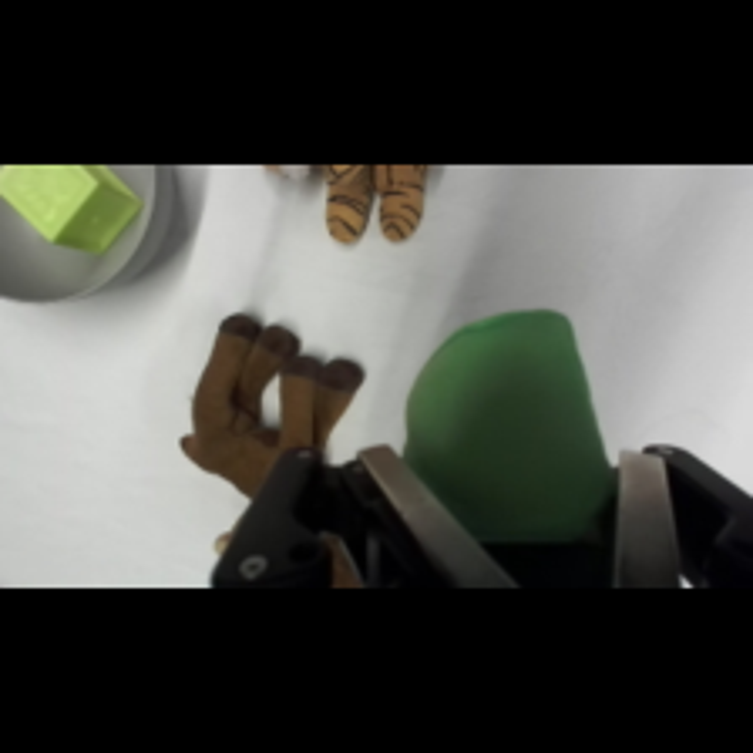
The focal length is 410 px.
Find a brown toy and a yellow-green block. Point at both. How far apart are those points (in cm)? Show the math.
Brown toy: pixel (230, 442), depth ≈ 29.3 cm
Yellow-green block: pixel (85, 206), depth ≈ 27.9 cm
Difference across the image ≈ 18.9 cm
Depth difference = 29.3 − 27.9 = 1.4 cm
Distance = √(difference across the image² + depth difference²) = √(18.9² + 1.4²) = 19.0 cm
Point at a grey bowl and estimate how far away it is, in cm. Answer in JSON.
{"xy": [31, 270], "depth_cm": 31.8}
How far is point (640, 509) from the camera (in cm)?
8.8
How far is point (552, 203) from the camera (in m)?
0.311
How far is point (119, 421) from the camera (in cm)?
35.0
